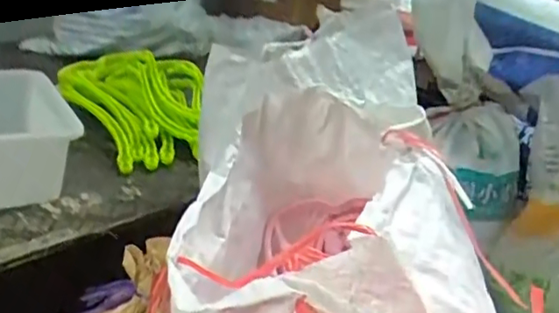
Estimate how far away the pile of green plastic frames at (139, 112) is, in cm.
105.7
